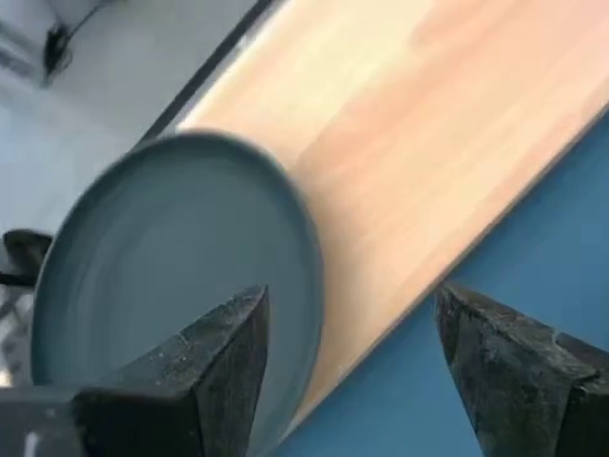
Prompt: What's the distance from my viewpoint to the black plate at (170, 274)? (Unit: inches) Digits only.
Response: 9.6

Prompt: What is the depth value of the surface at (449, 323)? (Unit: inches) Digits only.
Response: 3.8

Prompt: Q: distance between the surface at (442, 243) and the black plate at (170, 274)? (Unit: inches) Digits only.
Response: 6.1

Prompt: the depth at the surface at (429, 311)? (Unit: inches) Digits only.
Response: 8.6

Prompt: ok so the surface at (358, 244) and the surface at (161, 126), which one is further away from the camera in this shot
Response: surface at (161, 126)

